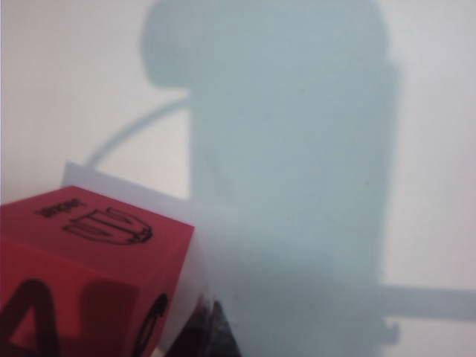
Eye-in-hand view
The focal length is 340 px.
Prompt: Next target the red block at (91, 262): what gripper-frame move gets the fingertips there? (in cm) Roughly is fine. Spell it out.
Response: Three centimetres to the left; two centimetres up; zero centimetres back.

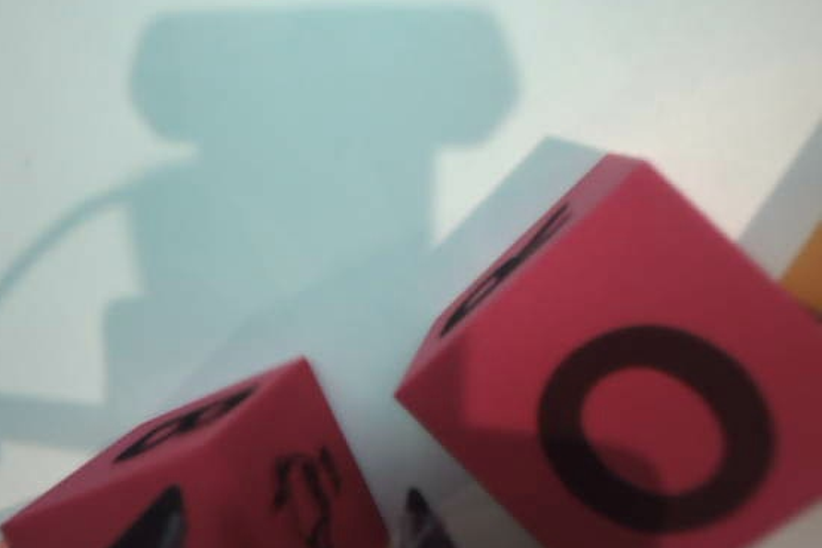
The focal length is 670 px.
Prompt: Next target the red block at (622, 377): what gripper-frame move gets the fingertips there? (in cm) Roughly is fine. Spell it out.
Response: Five centimetres to the right; two centimetres up; one centimetre forward.

